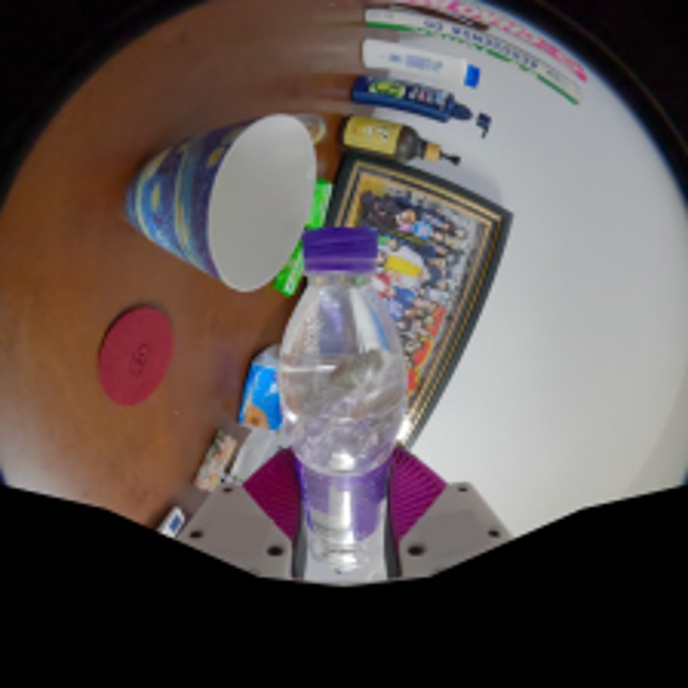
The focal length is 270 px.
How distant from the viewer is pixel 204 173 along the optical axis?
0.075 metres

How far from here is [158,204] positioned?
8.8 centimetres

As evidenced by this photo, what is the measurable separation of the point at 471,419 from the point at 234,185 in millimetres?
702

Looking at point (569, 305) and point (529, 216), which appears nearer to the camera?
point (529, 216)

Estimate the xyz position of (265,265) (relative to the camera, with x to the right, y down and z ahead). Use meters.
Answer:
(-0.043, -0.041, 0.135)

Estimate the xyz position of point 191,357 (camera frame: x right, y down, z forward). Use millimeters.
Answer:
(-166, 17, 256)

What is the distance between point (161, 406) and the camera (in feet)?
0.729

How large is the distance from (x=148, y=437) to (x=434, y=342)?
0.520 meters

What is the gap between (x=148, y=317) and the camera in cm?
17.5

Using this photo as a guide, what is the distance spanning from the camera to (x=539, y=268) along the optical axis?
46.8 cm

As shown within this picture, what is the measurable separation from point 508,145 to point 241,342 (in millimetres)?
680

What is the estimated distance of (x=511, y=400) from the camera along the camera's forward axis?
0.581 metres

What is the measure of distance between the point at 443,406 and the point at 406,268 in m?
0.360

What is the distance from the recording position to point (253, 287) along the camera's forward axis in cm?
13.2

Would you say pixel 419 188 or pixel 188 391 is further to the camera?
pixel 419 188

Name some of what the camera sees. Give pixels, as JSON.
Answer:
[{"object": "bench", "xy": [93, 216]}]

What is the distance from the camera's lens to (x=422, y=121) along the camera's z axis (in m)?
0.414

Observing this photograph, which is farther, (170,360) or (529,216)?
(529,216)
